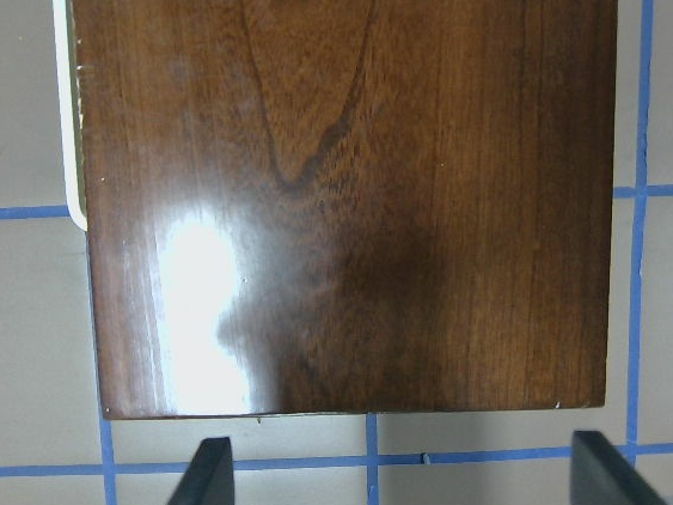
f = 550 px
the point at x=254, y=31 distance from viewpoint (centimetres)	26
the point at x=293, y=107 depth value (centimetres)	27
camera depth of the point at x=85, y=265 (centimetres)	50
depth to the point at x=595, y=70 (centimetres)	26
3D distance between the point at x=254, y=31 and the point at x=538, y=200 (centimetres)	16
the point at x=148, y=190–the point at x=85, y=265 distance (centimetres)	26
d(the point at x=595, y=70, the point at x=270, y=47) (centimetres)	16
